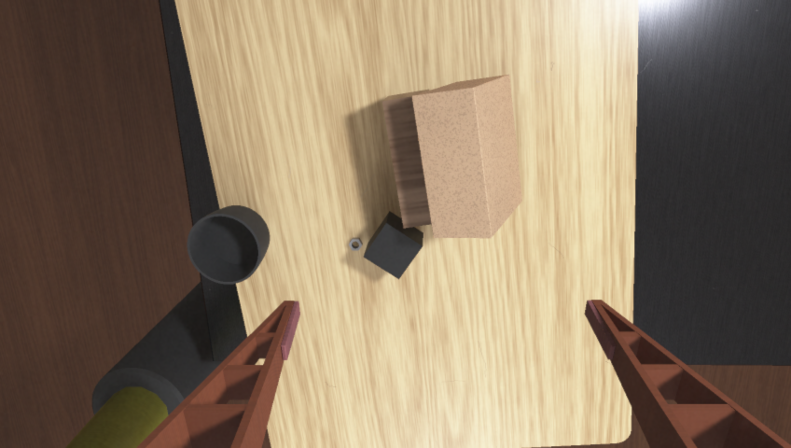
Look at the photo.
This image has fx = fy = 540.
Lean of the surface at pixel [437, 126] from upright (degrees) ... 67
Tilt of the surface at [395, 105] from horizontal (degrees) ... 0
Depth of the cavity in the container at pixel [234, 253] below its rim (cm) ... 3.1
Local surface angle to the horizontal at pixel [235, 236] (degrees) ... 0
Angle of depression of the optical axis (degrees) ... 72
